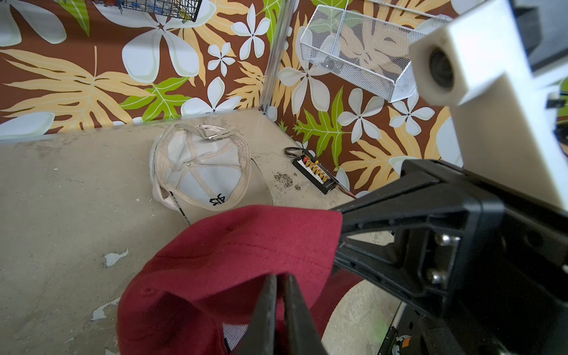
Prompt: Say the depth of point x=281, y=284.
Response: Depth: 0.091m.

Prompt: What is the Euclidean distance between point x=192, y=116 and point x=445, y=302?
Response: They're about 0.730m apart.

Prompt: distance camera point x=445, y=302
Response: Somewhere near 0.099m.

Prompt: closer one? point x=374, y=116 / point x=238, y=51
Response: Point x=374, y=116, I think.

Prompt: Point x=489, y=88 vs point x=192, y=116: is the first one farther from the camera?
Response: No.

